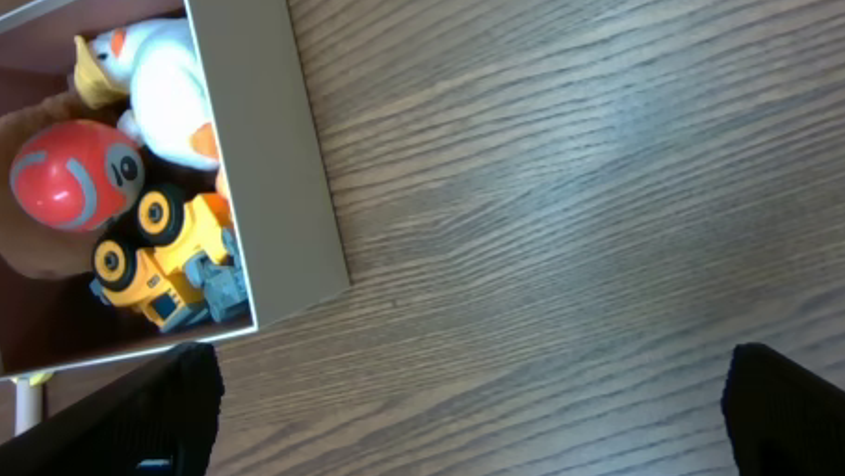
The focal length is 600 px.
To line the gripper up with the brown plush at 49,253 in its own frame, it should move 9.3 in to the left and 4.7 in down.
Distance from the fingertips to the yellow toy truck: 11.3 in.
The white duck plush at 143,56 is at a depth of 12.9 in.
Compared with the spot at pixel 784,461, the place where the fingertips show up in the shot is higher.
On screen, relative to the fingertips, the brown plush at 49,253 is higher.
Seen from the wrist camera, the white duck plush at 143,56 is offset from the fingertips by 6.9 in to the left.
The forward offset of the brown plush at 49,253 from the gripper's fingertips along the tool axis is 8.4 in.
